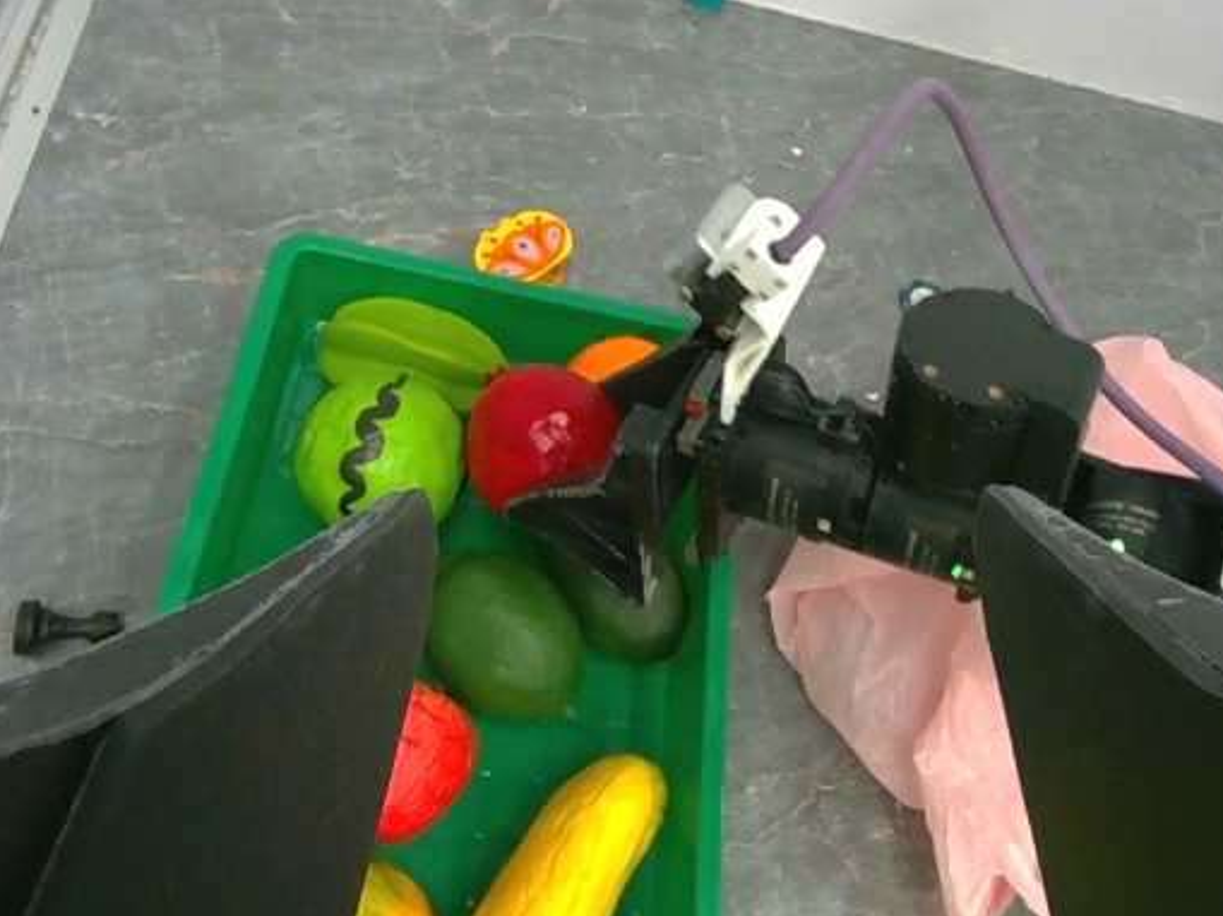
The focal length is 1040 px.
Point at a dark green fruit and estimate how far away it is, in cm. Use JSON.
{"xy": [508, 657], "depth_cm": 45.6}
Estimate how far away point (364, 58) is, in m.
0.672
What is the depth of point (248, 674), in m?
0.089
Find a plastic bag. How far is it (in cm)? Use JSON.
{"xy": [875, 633], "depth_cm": 49.6}
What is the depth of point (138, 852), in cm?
7.2
